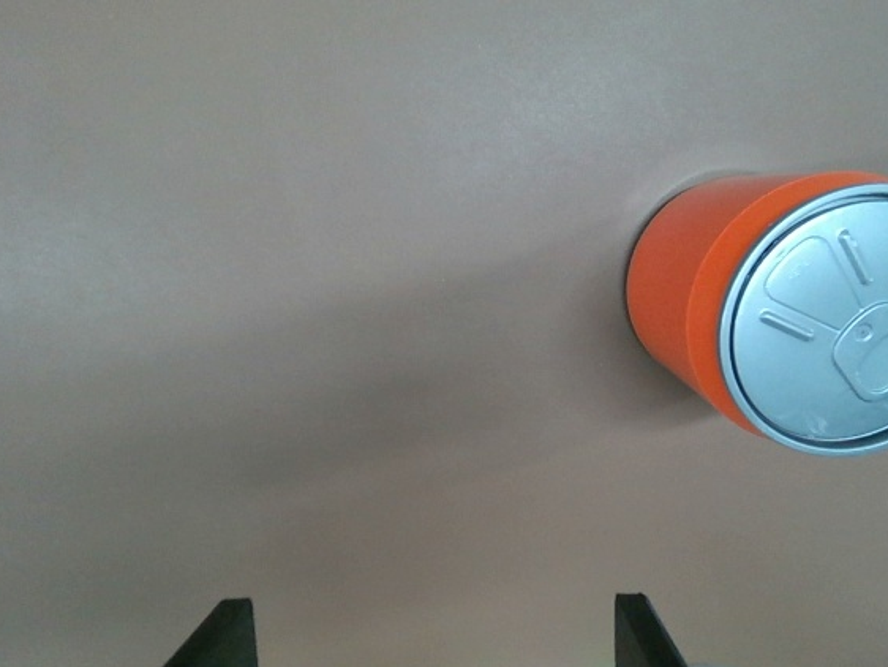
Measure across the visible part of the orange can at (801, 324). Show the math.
True span ≈ 16.8 cm
Endpoints: (801, 176), (801, 449)
Span in the image = 449 - 176 = 273 px
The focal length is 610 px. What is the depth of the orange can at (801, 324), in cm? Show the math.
Depth = focal length × true span / span in the image = 610 × 16.8 / 273 = 37.5 cm
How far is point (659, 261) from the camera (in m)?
0.468
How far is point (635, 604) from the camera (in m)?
0.142
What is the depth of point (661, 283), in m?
0.460
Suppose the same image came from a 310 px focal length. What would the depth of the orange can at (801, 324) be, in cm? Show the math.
Depth = focal length × true span / span in the image = 310 × 16.8 / 273 = 19.1 cm
